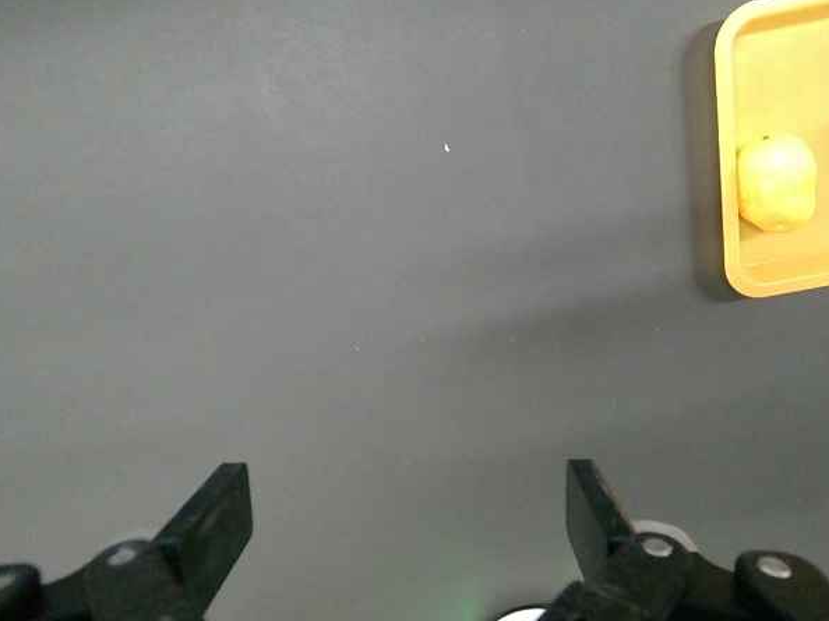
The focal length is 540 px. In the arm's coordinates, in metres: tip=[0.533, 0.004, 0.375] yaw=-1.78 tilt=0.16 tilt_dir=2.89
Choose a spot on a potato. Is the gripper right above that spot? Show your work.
Potato: at (775, 183)
Going straight down, the gripper lands at: (435, 259)
Error right in the image ≈ 0.296 m
Error up in the image ≈ 0.072 m
Image right, in the arm's axes = (cos(yaw), sin(yaw)) = (cos(-1.78), sin(-1.78)) = (-0.208, -0.978)
Image up, in the arm's axes = (-sin(yaw), cos(yaw)) = (0.978, -0.208)
Move = error right × image right + error up × image up = 0.296 × (-0.208, -0.978) + 0.072 × (0.978, -0.208) = (0.009, -0.304) m
Target = tip + move = (0.533, 0.004) + (0.009, -0.304) = (0.542, -0.300) m
Distance to move = √(0.009² + (-0.304)²) = 0.304 m
Lined up (within 0.02 m)? 0.304 ≥ 0.02, so no
